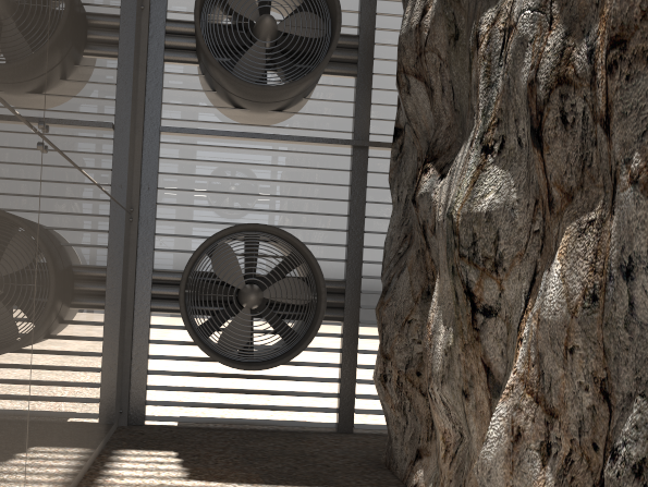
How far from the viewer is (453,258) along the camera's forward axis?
665 cm

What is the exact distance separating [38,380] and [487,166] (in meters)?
3.19

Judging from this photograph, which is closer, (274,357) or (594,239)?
(594,239)

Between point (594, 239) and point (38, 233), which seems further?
point (38, 233)

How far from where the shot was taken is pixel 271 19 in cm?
1075

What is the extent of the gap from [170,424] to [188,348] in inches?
38.0

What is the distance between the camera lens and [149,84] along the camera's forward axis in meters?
11.8

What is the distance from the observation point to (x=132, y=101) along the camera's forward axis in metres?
10.9

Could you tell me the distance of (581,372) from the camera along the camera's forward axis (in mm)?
4832

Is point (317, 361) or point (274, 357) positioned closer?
point (274, 357)

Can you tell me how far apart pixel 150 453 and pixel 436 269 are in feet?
11.5

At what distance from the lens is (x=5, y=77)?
179 inches

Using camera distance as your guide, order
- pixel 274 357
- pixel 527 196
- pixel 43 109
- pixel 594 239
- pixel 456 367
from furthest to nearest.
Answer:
pixel 274 357 > pixel 456 367 > pixel 527 196 > pixel 43 109 > pixel 594 239

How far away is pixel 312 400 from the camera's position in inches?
471

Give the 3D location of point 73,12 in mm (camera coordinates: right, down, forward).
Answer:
(-1655, -1521, 6465)

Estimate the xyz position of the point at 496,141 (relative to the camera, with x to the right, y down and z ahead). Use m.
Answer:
(1.13, -0.67, 6.42)

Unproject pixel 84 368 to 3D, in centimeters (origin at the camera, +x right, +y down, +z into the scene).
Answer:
(-197, 103, 787)

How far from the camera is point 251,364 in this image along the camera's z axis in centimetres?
1060

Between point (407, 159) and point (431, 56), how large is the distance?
165 cm

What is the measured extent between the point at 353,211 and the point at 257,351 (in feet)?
6.88

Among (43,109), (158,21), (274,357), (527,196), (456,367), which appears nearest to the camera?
(43,109)

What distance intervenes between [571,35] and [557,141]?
1.90 feet

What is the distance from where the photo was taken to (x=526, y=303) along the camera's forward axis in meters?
5.84
